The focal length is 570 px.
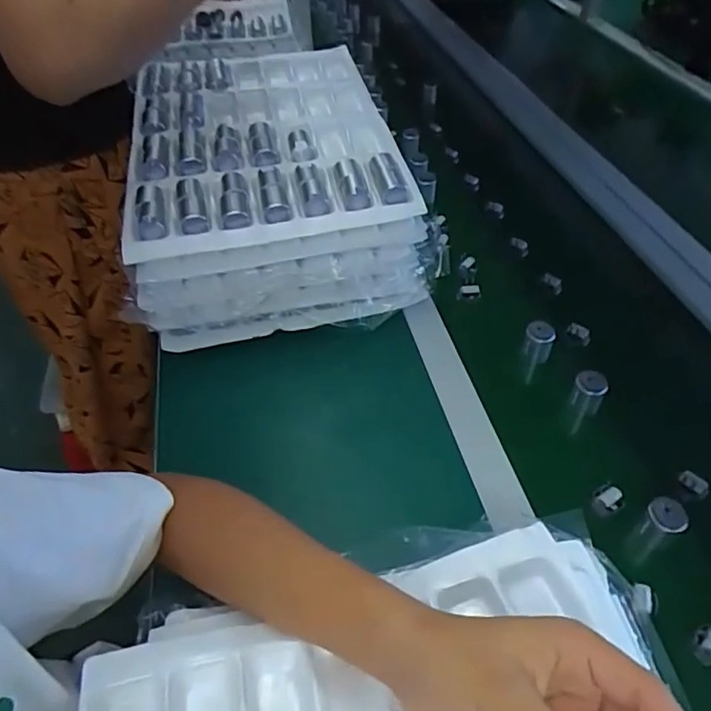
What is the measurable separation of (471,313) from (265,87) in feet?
1.560

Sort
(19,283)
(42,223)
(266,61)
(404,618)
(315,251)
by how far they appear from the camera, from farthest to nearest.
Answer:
(266,61) → (19,283) → (42,223) → (315,251) → (404,618)

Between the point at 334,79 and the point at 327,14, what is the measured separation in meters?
0.979

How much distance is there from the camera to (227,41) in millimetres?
1179

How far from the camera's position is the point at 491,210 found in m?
0.862

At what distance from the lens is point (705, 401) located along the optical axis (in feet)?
2.285

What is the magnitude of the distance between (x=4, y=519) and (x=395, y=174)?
1.687 ft

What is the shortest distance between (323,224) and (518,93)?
38.10 inches

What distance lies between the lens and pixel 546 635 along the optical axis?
0.926 ft

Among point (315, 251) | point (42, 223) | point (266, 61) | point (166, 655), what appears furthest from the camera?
point (266, 61)

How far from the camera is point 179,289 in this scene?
61.9cm

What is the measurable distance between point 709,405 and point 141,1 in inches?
30.09

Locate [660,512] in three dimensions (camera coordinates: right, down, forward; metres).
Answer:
(0.256, 0.132, 0.479)

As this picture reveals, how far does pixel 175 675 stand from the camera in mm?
352

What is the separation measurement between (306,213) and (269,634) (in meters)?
0.418

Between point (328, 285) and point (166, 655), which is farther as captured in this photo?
point (328, 285)

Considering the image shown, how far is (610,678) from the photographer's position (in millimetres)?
264

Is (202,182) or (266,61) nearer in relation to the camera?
(202,182)

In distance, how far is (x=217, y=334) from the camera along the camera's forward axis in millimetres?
664

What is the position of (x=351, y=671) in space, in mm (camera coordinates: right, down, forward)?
(-3, 203, 367)

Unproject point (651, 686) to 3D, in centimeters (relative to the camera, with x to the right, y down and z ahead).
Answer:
(13.1, 14.6, 25.1)

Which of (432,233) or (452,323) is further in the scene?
(452,323)

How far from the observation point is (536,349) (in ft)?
2.133
